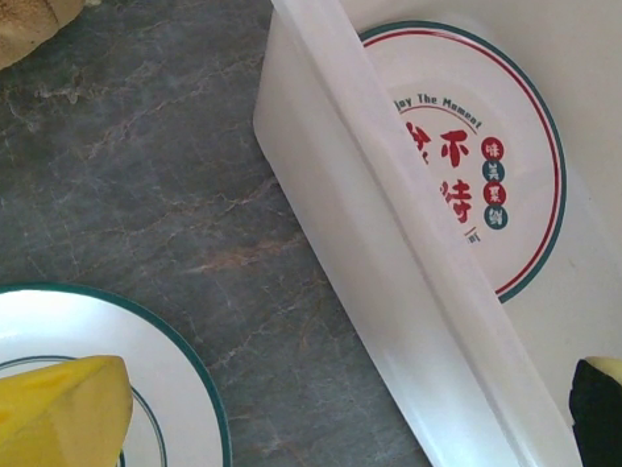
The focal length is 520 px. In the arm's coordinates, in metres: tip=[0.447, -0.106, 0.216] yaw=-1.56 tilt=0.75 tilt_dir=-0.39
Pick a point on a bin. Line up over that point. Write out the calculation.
Bin: at (377, 226)
Spot straight below the gripper: (224, 340)
Error right in the picture ≈ 0.042 m
Error up in the picture ≈ 0.045 m
Picture right, in the arm's axes = (cos(yaw), sin(yaw)) = (cos(-1.56), sin(-1.56)) = (0.011, -1.000)
Picture up, in the arm's axes = (-sin(yaw), cos(yaw)) = (1.000, 0.011)
Move = error right × picture right + error up × picture up = 0.042 × (0.011, -1.000) + 0.045 × (1.000, 0.011) = (0.045, -0.042) m
Goal = tip + move = (0.447, -0.106) + (0.045, -0.042) = (0.492, -0.148) m
Distance to move = √(0.045² + (-0.042)²) = 0.062 m
Lined up already (within 0.02 m)? 0.062 ≥ 0.02, so no
